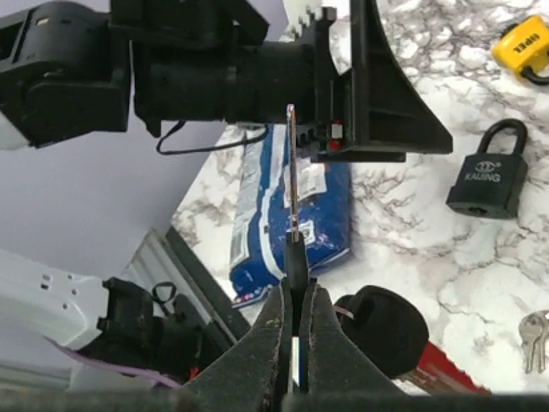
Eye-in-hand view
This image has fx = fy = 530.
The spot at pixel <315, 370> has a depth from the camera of 0.086m.
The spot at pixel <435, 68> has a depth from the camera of 0.542m.
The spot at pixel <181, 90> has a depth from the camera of 0.338m.
